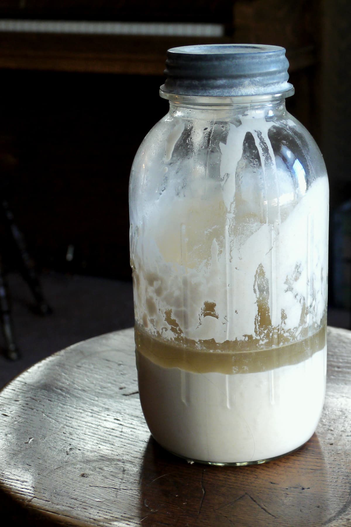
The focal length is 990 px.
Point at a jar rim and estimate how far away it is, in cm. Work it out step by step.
Location: (223, 98)
Edges: (161, 97), (293, 94)
Apparent span = sqrt((293 - 161)**2 + (97 - 94)**2) = 132 px
Actual span ~ 7.6 cm
Depth = focal length * actual span / apparent span = 990 * 7.6 / 132 = 57.0 cm
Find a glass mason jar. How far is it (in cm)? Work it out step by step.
Location: (230, 260)
Edges: (227, 48), (233, 462)
Apparent span = sqrt((233 - 227)**2 + (462 - 48)**2) = 414 px
Actual span ~ 24.9 cm
Depth = focal length * actual span / apparent span = 990 * 24.9 / 414 = 59.5 cm
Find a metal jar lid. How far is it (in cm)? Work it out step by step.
Location: (226, 70)
Edges: (165, 71), (287, 69)
Apparent span = sqrt((287 - 165)**2 + (71 - 69)**2) = 122 px
Actual span ~ 6.9 cm
Depth = focal length * actual span / apparent span = 990 * 6.9 / 122 = 56.0 cm
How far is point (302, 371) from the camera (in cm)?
61.6
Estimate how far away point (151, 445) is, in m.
0.647
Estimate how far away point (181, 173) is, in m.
0.583
